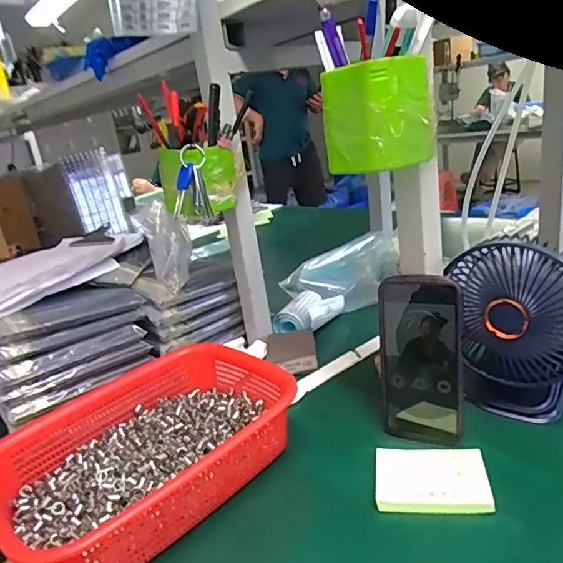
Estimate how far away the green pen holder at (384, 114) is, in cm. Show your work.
Edge pixels: (377, 58), (377, 172)
Actual span ≈ 9.4 cm
Span in pixels = 172 - 58 = 114 px
Focal length ≈ 490 px
Distance from the camera = focal length · actual span / span in pixels = 490 · 9.4 / 114 = 40.4 cm
